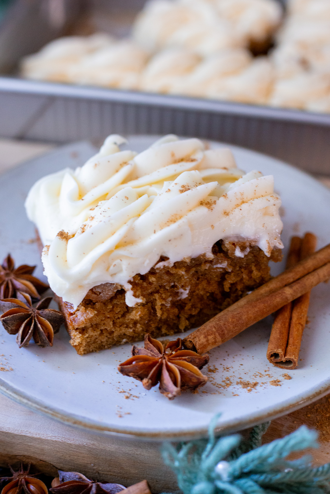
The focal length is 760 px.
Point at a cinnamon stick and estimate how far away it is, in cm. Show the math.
Location: (299, 313)
Endpoints: (289, 368), (311, 233)
Apparent span = √((311 - 289)² + (368 - 233)²) = 137 px
Physical span ≈ 4.6 cm
Depth = focal length × physical span / apparent span = 760 × 4.6 / 137 = 25.5 cm
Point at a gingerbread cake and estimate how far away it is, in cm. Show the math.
Location: (152, 239)
Endpoints: (43, 265), (279, 206)
Apparent span = √((279 - 43)² + (265 - 206)²) = 243 px
Physical span ≈ 8.2 cm
Depth = focal length × physical span / apparent span = 760 × 8.2 / 243 = 25.6 cm
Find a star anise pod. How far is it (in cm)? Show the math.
Location: (165, 366)
Endpoints: (121, 363), (207, 377)
Apparent span = √((207 - 121)² + (377 - 363)²) = 87 px
Physical span ≈ 2.7 cm
Depth = focal length × physical span / apparent span = 760 × 2.7 / 87 = 23.6 cm
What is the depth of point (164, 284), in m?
0.26
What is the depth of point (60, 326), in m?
0.26
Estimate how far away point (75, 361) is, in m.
0.25
